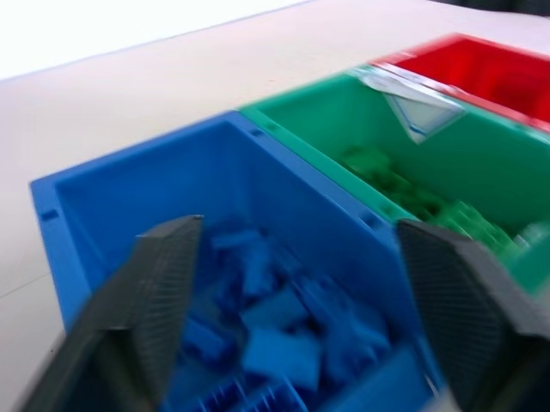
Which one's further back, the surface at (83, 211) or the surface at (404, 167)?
the surface at (404, 167)
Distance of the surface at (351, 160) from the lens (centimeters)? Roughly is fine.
roughly 27 centimeters
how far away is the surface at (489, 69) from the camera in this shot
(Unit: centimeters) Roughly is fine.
roughly 30 centimeters
